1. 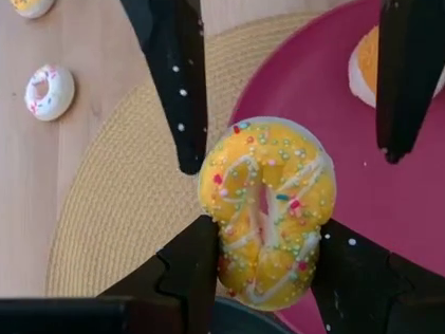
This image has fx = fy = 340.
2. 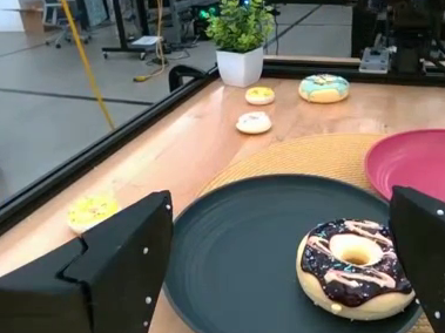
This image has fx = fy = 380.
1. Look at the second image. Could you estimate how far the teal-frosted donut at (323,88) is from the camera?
63 cm
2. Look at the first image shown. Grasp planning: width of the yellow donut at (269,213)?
3 cm
